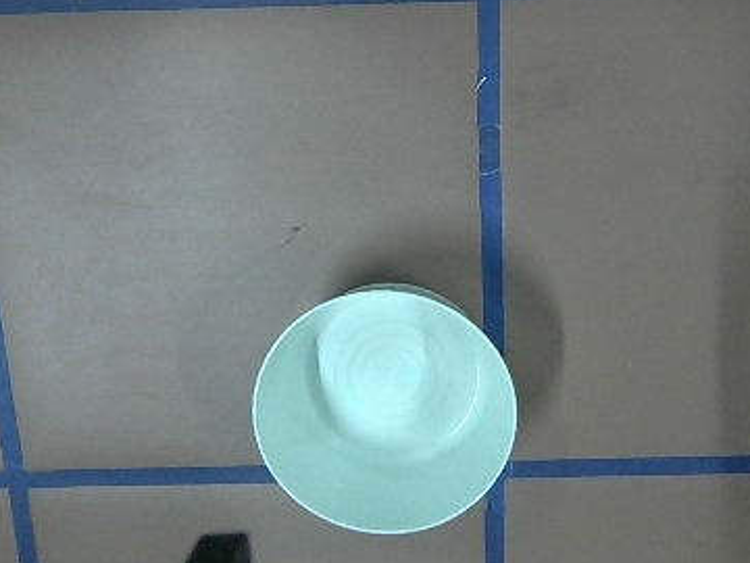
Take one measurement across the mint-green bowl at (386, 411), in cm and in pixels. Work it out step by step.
Real size ~ 12.0 cm
Edge pixels: (293, 321), (476, 503)
Apparent size = sqrt((476 - 293)**2 + (503 - 321)**2) = 258 px
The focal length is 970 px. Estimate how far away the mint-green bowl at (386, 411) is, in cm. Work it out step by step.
Distance = focal length * real size / apparent size = 970 * 12.0 / 258 = 45.1 cm
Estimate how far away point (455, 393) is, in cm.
47.7
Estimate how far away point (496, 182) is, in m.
0.45
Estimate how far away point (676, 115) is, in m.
0.44
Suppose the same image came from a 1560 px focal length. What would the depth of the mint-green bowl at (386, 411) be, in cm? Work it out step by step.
Distance = focal length * real size / apparent size = 1560 * 12.0 / 258 = 72.6 cm
